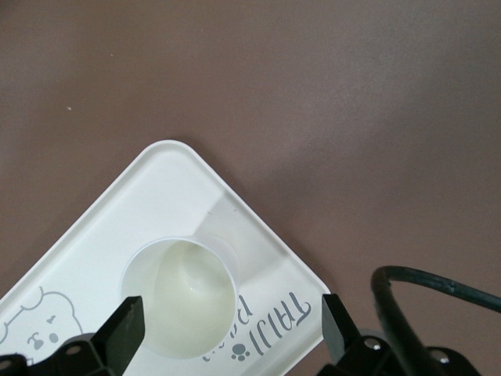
Relative to the cup, is a rightward gripper move in the camera view a move toward or away from it?
away from
If the gripper needs to retreat from the cup, does it go left or right from the camera's viewpoint?
right
